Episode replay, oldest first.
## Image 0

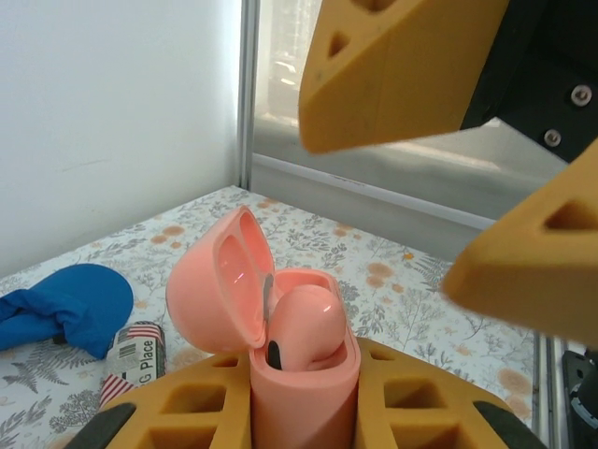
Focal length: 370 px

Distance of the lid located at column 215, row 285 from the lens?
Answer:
The camera sees the lid located at column 215, row 285 at a depth of 6.0 cm.
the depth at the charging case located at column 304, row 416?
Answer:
The picture puts the charging case located at column 304, row 416 at a depth of 6.3 cm.
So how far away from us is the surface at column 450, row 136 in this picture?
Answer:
Along the camera's viewing axis, the surface at column 450, row 136 is 74.7 cm out.
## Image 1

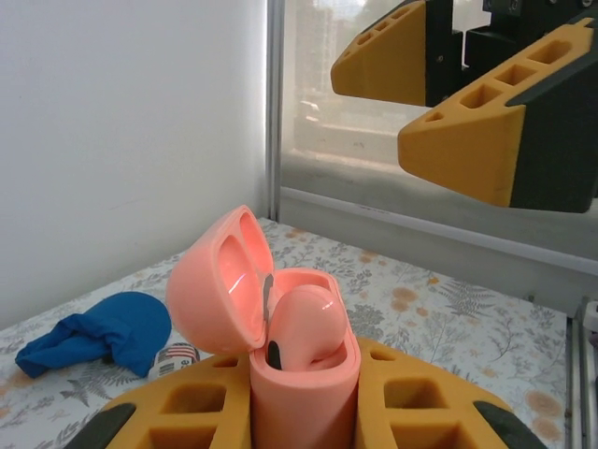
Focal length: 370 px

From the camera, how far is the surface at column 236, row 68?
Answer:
From the viewpoint of this photo, the surface at column 236, row 68 is 84.5 cm away.
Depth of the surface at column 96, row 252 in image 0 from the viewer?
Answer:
From the lens, the surface at column 96, row 252 in image 0 is about 62.8 cm away.
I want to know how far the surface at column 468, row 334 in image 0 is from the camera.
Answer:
The surface at column 468, row 334 in image 0 sits 53.7 cm from the camera.
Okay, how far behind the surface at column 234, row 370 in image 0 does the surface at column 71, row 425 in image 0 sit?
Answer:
Compared with the surface at column 234, row 370 in image 0, the surface at column 71, row 425 in image 0 is farther from the lens by 28.5 cm.
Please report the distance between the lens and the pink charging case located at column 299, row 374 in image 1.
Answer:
The distance between the camera and the pink charging case located at column 299, row 374 in image 1 comes out to 6.3 cm.
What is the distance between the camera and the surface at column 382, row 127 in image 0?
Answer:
From the lens, the surface at column 382, row 127 in image 0 is about 8.8 cm away.
